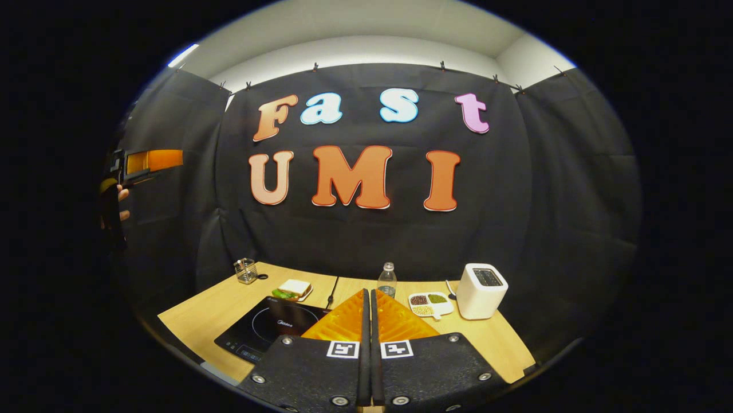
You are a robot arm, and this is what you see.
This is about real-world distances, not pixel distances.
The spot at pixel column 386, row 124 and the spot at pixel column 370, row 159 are 8 inches apart.
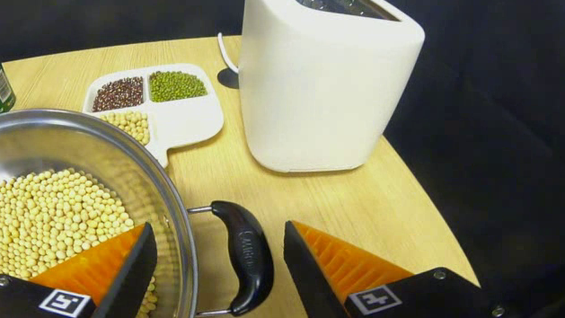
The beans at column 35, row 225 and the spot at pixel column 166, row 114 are 7 inches apart.
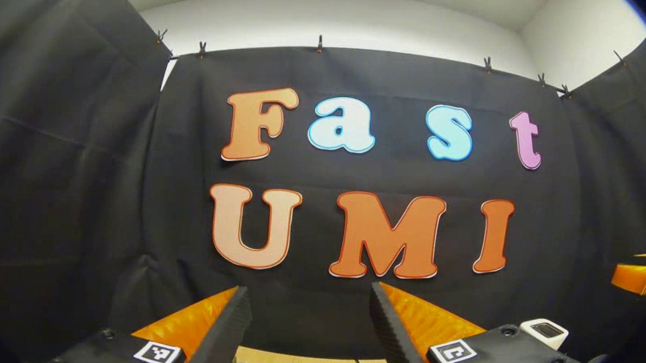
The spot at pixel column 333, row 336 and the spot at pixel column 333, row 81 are 44 inches apart.
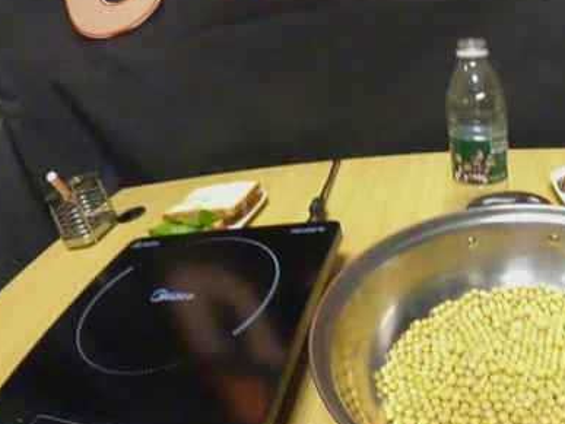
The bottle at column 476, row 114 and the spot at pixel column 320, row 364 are 12 inches apart.
